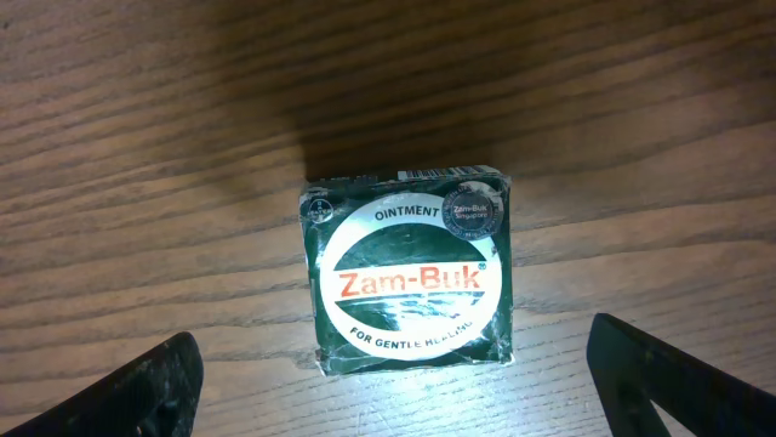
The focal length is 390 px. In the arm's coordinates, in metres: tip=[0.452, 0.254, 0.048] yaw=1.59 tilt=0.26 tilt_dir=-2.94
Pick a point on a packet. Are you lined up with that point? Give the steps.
Packet: at (405, 234)
Where the gripper would land: (388, 312)
Error right in the picture ≈ 0.005 m
Error up in the picture ≈ 0.025 m
Picture right, in the arm's axes = (cos(yaw), sin(yaw)) = (cos(1.59), sin(1.59)) = (-0.019, 1.000)
Picture up, in the arm's axes = (-sin(yaw), cos(yaw)) = (-1.000, -0.019)
Move = error right * picture right + error up * picture up = 0.005 * (-0.019, 1.000) + 0.025 * (-1.000, -0.019) = (-0.025, 0.005) m
New position = tip + move = (0.452, 0.254) + (-0.025, 0.005) = (0.427, 0.259) m
Length of the move = sqrt((-0.025)^2 + 0.005^2) = 0.025 m
Lined up (within 0.02 m)? 0.025 >= 0.02, so no
